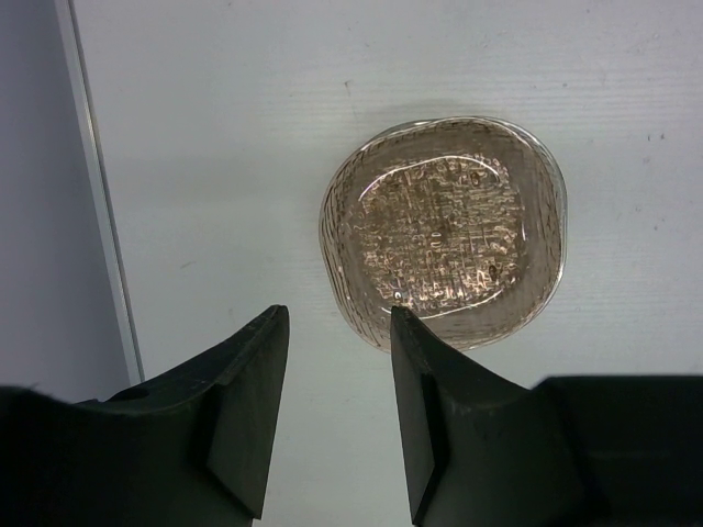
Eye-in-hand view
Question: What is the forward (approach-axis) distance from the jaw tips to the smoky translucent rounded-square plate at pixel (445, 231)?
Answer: Around 0.117 meters to go.

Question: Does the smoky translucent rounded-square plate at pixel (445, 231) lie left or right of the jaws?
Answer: The smoky translucent rounded-square plate at pixel (445, 231)? right.

